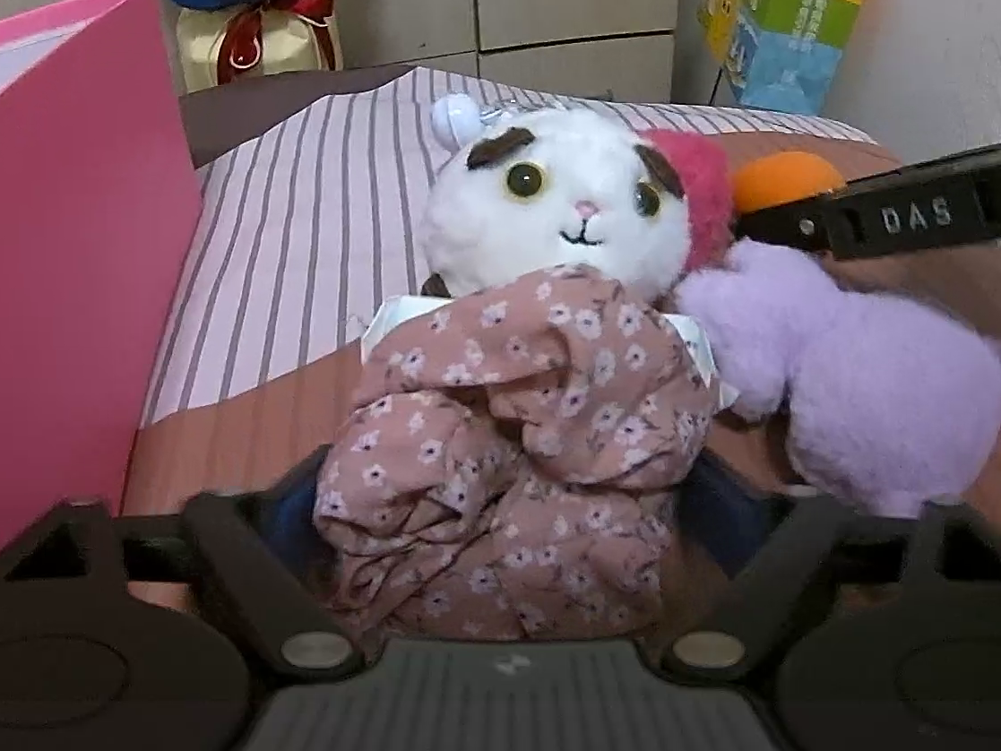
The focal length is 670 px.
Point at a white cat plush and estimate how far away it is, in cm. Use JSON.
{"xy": [553, 185], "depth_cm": 16.4}
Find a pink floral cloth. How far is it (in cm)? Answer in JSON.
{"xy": [523, 433], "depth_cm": 11.7}
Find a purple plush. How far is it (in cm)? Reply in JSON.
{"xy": [896, 392], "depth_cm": 14.1}
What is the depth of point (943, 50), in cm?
51.2
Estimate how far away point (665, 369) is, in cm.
12.2
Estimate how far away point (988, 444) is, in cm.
13.9
